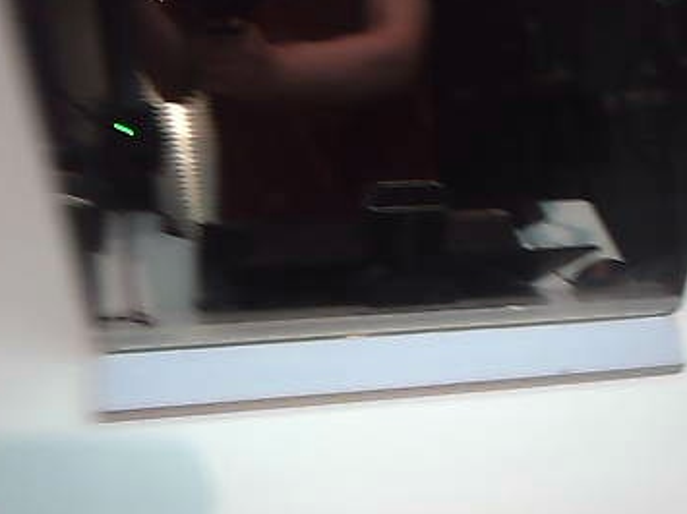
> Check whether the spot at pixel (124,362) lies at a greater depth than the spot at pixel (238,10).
Yes.
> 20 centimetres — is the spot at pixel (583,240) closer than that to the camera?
No.
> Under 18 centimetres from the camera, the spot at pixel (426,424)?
No.
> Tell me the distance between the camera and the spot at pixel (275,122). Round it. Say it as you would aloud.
Twenty-four centimetres.
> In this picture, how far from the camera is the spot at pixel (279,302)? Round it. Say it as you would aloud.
Twenty-seven centimetres.
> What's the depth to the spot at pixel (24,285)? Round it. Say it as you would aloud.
Twenty-seven centimetres.
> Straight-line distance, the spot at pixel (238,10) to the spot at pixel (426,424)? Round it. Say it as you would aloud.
Thirteen centimetres.
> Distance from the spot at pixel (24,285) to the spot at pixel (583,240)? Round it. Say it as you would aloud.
Seventeen centimetres.
